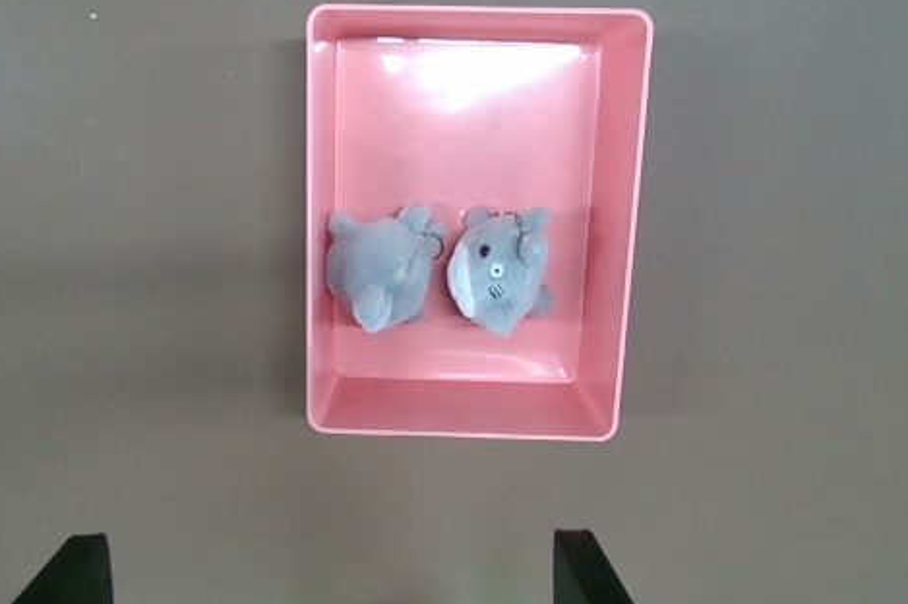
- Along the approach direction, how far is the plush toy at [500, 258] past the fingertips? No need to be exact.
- The plush toy at [500, 258] is 418 mm ahead.
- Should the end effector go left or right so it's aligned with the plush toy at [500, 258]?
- The plush toy at [500, 258]? right.
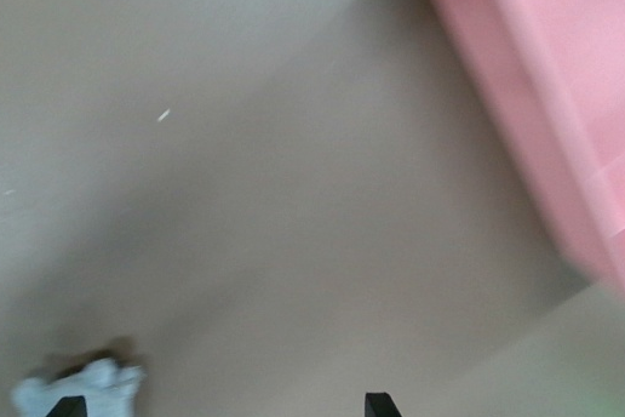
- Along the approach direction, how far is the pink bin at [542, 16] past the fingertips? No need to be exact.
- The pink bin is 189 mm ahead.
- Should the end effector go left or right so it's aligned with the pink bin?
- The pink bin? right.
